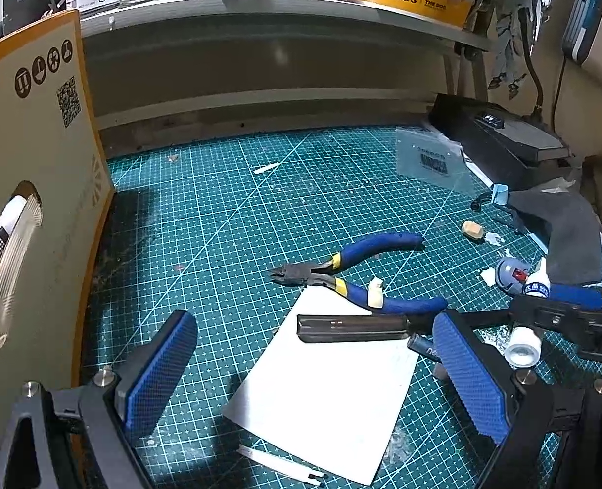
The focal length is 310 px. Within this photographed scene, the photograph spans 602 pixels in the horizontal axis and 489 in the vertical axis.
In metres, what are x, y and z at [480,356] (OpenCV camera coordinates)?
(0.053, 0.035, 0.077)

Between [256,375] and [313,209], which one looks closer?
[256,375]

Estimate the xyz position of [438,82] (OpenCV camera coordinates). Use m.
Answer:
(0.212, -0.251, 0.393)

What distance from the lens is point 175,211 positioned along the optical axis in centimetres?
21.8

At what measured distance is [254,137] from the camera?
11.66 inches

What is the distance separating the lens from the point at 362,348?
0.532 ft

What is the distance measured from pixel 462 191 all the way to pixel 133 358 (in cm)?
30.0

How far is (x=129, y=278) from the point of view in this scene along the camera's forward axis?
0.577 feet

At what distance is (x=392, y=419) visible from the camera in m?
0.135

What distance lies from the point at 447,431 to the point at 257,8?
1.036 feet

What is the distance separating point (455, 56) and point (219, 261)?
0.468 m

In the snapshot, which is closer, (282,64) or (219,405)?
(219,405)

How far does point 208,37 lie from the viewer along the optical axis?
0.263 m

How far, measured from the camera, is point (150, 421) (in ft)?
0.228

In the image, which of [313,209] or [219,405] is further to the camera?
[313,209]

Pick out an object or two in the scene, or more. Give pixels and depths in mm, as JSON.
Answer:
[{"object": "tube", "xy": [527, 333], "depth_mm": 150}, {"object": "white card", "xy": [331, 387], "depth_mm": 146}, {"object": "dark flat file", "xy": [356, 326], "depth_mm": 162}]

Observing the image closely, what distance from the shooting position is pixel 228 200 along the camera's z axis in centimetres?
23.1

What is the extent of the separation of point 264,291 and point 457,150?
29.1cm
